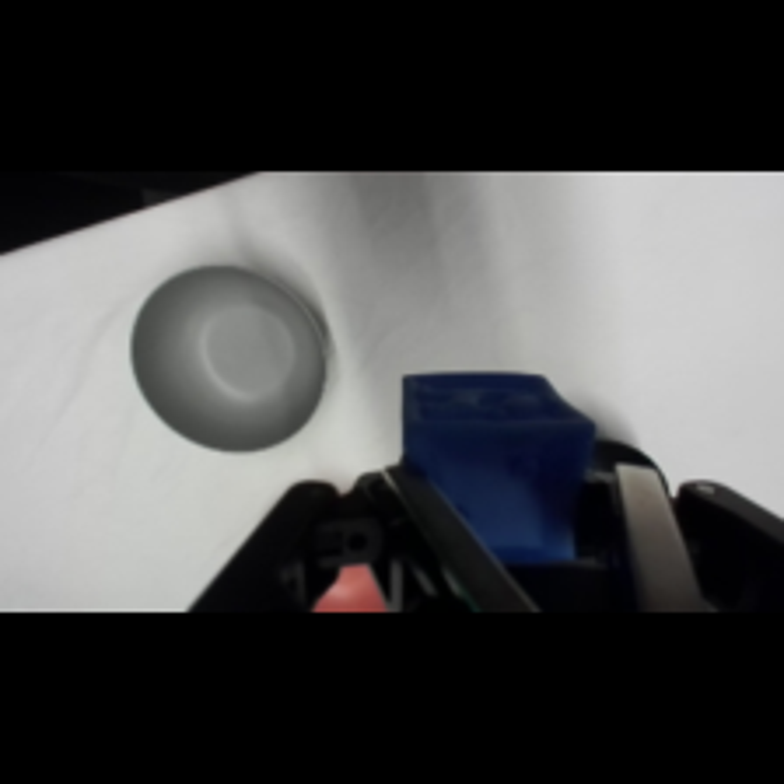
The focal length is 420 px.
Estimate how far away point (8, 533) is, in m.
0.495
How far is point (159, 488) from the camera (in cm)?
48.3
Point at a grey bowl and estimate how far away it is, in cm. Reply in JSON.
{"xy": [229, 362], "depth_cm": 43.8}
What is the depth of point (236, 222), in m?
0.404
